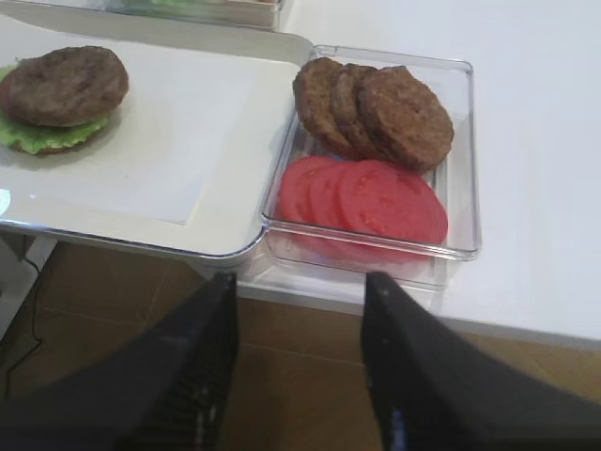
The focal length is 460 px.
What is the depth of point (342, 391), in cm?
108.2
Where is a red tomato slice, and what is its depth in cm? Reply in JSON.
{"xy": [387, 201], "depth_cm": 31.8}
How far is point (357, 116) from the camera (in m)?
0.332
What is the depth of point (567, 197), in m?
0.358
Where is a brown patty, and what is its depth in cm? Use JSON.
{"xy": [404, 116], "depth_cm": 34.3}
